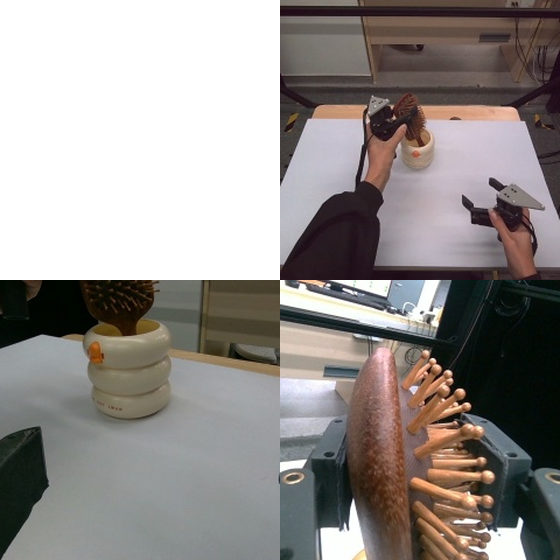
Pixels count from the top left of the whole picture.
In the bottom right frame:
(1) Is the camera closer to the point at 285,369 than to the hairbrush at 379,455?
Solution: No
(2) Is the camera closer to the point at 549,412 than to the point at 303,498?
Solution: No
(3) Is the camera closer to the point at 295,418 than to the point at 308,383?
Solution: Yes
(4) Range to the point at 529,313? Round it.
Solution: Approximately 1.3 m
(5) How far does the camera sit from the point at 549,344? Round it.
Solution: Approximately 1.2 m
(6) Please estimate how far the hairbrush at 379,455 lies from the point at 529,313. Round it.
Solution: Approximately 1.4 m
